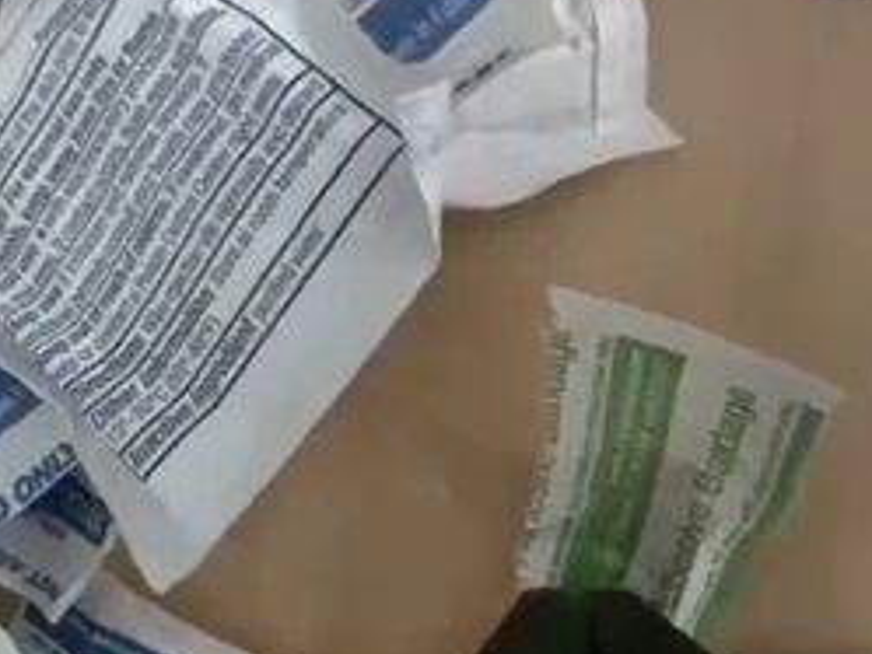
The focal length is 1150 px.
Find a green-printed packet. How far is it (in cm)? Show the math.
Position in the image: (677, 466)
Endpoints: (541, 437), (790, 510)
Size in pixels = √((790 - 541)² + (510 - 437)²) = 259 px
Physical size ≈ 2.4 cm
Distance = focal length × physical size / size in pixels = 1150 × 2.4 / 259 = 10.7 cm
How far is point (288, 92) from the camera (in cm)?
8.6
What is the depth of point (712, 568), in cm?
10.9
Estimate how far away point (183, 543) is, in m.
0.093
